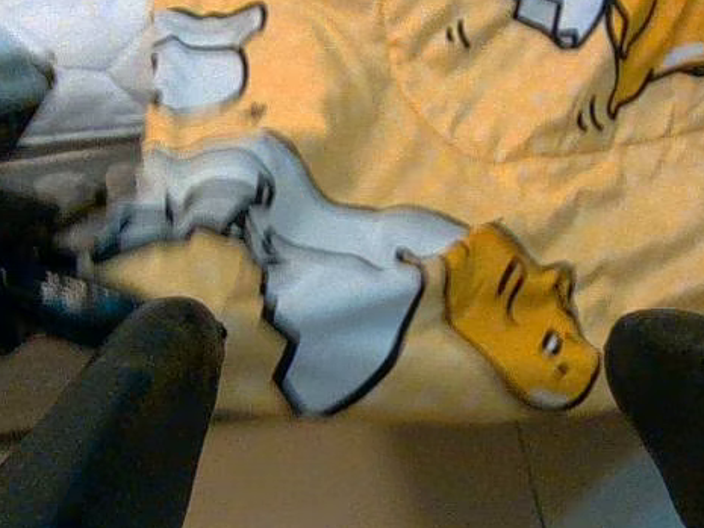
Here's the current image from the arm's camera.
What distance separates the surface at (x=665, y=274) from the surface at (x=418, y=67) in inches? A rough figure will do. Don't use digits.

eight inches

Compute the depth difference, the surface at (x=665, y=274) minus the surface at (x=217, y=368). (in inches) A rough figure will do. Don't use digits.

eleven inches

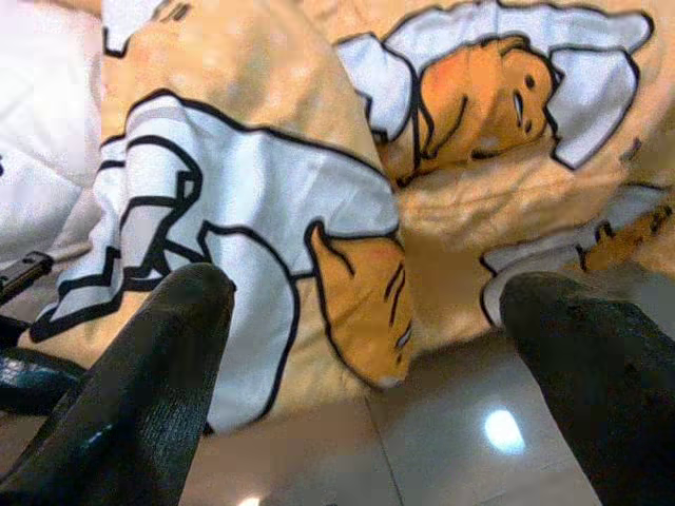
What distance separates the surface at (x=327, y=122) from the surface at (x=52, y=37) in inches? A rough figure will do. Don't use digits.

eleven inches

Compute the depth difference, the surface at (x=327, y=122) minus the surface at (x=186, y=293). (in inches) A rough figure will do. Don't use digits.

eight inches

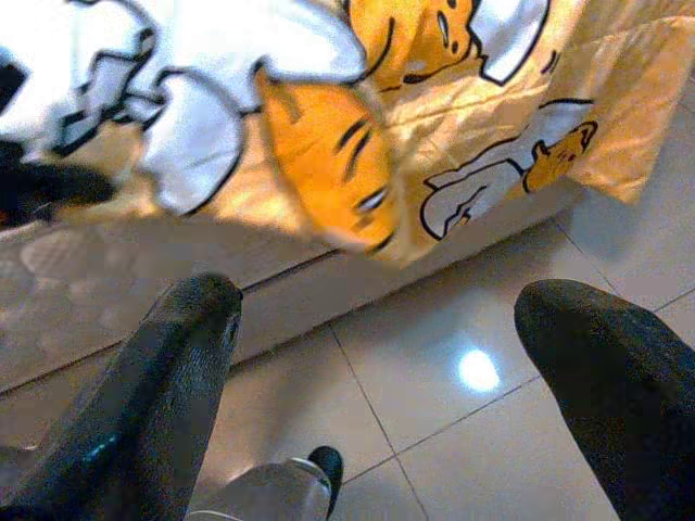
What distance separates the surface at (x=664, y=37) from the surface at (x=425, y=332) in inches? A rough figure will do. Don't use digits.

twenty-two inches

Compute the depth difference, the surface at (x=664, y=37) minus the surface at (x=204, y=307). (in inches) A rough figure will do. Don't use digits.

seventeen inches

